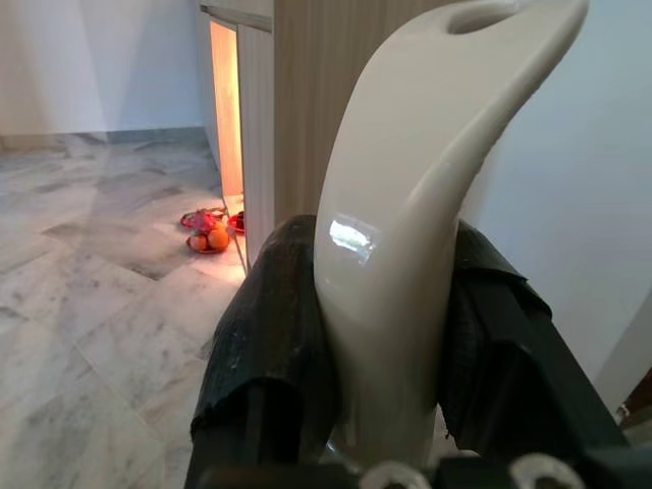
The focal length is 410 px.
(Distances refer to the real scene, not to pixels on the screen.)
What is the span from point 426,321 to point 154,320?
121.6 centimetres

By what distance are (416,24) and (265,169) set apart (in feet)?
2.653

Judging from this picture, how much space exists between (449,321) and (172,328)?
1.172 meters

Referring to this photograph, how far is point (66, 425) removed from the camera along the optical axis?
870 mm

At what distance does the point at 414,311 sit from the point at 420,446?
0.100 ft

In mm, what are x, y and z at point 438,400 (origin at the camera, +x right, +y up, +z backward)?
(20, -28, -72)

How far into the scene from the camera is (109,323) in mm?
1129

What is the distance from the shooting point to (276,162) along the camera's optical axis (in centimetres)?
78.9

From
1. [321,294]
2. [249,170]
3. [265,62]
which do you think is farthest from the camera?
[249,170]

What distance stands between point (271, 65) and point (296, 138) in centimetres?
13.2

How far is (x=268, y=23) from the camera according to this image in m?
0.730

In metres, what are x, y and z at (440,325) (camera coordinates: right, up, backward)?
(0.018, -0.013, -0.063)

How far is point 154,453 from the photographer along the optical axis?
2.725 feet

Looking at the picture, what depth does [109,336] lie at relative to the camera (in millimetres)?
1088

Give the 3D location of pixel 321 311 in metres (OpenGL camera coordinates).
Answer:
(-0.001, -0.011, -0.060)

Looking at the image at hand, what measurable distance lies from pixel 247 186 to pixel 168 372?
0.500 metres

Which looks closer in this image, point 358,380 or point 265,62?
point 358,380

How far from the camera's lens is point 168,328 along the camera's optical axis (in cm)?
112.5

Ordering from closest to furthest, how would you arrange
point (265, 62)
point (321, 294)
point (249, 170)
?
1. point (321, 294)
2. point (265, 62)
3. point (249, 170)

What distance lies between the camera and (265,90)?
2.549ft

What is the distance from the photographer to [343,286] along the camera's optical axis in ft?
0.190

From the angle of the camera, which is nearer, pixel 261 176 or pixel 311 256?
pixel 311 256

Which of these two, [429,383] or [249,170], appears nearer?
[429,383]
